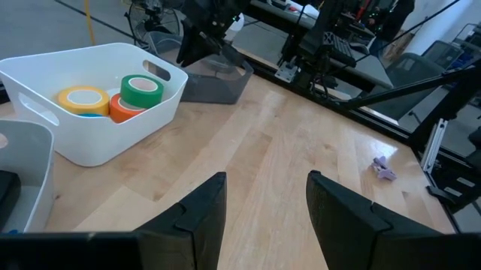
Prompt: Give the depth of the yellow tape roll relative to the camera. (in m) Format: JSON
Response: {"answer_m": 0.331}

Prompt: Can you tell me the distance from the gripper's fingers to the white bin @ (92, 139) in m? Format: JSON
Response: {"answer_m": 0.229}

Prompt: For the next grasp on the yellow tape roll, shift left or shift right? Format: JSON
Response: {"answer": "left"}

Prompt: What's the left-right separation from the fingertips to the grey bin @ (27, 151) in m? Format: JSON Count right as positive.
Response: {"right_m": -0.208}

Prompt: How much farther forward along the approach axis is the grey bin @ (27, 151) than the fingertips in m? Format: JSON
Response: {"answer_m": 0.106}

